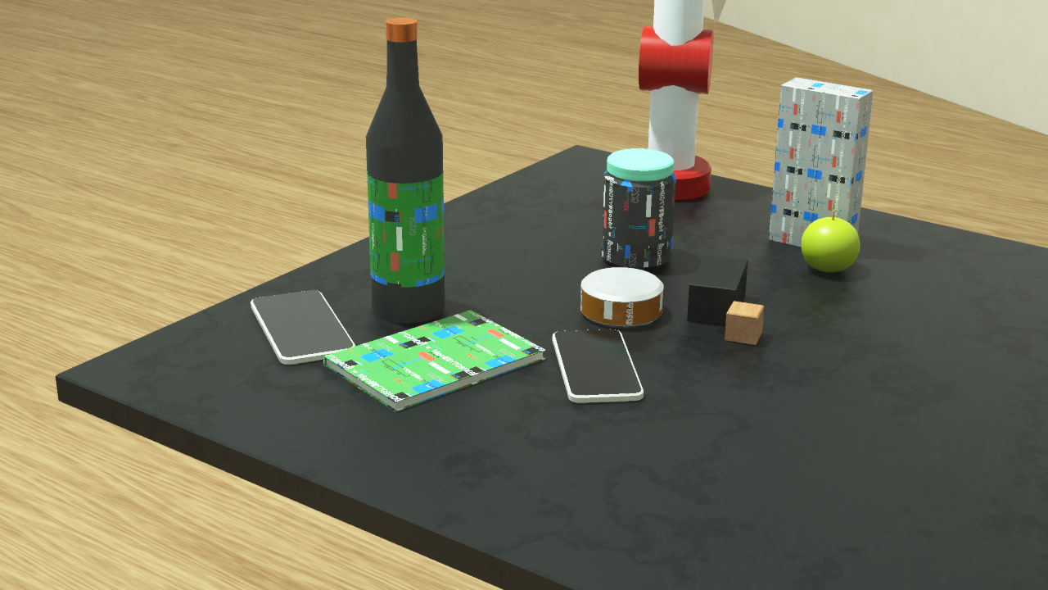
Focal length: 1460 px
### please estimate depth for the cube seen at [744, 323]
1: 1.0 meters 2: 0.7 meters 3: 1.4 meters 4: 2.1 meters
3: 1.4 meters

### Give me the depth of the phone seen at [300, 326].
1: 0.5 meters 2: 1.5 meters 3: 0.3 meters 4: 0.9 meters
2: 1.5 meters

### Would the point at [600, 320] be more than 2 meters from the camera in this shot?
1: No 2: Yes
1: No

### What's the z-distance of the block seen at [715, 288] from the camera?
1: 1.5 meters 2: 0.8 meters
1: 1.5 meters

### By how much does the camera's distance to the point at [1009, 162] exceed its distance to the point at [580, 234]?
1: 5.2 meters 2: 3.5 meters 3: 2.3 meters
3: 2.3 meters

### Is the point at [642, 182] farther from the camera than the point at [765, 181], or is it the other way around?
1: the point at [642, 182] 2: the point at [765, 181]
2: the point at [765, 181]

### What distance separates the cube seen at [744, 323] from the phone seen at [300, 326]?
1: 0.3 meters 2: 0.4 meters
2: 0.4 meters

